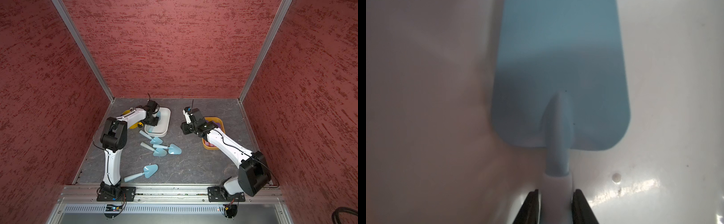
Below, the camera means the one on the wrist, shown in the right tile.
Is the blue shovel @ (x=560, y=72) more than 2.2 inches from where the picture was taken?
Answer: yes
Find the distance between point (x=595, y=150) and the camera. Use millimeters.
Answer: In camera coordinates, point (x=595, y=150) has a depth of 96 millimeters.
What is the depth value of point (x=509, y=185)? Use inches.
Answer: The estimated depth of point (x=509, y=185) from the camera is 4 inches.
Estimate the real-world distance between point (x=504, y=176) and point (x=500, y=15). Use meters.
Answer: The distance from point (x=504, y=176) to point (x=500, y=15) is 0.10 meters.
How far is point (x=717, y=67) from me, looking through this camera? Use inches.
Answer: Seen from the camera, point (x=717, y=67) lies at a depth of 3 inches.
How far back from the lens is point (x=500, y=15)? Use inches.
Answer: Point (x=500, y=15) sits 4 inches from the camera.
